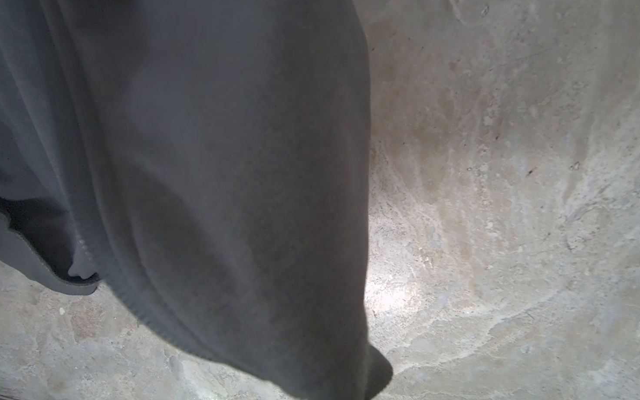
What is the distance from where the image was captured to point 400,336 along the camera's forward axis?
0.21m

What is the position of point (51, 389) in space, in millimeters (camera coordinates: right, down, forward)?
(-323, 215, 353)

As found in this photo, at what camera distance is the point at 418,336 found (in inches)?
8.16

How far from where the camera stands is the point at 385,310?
21.1 centimetres

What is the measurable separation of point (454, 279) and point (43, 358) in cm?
45.7

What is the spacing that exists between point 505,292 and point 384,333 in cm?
9.0

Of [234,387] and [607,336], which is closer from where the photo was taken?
[607,336]

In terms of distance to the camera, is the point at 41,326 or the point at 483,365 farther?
the point at 41,326

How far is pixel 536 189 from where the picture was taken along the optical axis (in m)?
0.17

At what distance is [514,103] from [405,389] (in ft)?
0.67

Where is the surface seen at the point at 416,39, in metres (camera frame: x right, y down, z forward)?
(0.057, -0.086, 0.177)

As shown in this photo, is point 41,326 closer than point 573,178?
No

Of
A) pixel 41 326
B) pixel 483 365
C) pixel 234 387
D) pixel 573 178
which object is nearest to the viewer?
pixel 573 178

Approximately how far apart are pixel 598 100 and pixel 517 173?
51 millimetres

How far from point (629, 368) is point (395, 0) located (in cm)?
26.5

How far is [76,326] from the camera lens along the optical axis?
316 mm

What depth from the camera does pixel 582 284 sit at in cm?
17.1

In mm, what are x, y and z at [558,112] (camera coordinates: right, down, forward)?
(135, -46, 162)

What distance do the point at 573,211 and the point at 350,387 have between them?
17.6 cm

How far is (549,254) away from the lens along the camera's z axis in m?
0.17

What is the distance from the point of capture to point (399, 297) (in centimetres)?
20.6

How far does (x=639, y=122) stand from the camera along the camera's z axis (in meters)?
0.15

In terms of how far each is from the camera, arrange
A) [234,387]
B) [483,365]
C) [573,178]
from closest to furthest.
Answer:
[573,178]
[483,365]
[234,387]
